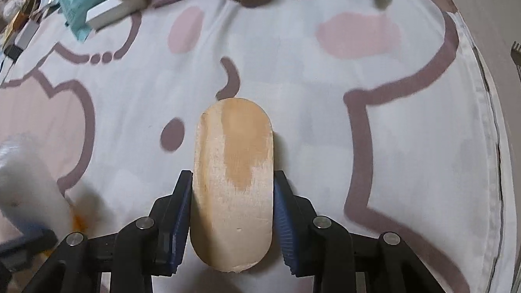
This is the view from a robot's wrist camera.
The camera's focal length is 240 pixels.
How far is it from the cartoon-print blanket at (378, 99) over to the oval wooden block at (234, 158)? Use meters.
0.089
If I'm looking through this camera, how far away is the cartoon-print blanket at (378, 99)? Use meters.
0.121
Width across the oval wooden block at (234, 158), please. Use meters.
0.036
